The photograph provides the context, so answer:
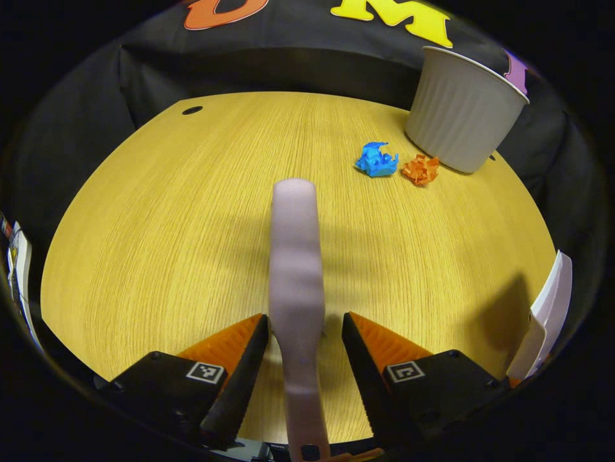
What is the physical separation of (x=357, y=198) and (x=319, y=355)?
15.1cm

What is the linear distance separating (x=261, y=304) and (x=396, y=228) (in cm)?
13.0

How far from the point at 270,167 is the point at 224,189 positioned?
0.054 m

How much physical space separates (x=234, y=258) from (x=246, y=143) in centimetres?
16.9

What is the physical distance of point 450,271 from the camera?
0.146 m

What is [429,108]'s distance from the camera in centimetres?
18.8

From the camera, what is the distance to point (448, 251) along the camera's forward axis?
0.157 m

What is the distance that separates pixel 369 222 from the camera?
16.8 centimetres

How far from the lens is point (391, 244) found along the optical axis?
0.157 meters

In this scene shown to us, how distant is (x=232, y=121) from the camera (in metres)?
0.260

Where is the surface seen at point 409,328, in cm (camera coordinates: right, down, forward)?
(7.6, 8.2, 12.0)

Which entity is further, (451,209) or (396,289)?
(451,209)

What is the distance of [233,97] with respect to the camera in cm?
33.3

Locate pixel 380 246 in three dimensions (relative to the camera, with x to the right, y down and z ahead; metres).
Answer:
(0.059, 0.014, 0.155)

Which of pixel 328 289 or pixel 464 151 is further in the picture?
pixel 464 151

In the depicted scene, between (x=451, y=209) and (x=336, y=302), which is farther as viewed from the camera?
(x=451, y=209)

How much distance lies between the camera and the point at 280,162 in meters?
0.204

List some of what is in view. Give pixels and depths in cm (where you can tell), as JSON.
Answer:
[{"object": "desktop", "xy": [170, 224], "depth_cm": 15.4}, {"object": "broom", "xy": [296, 269]}, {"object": "bin", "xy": [460, 119], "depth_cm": 15.8}]
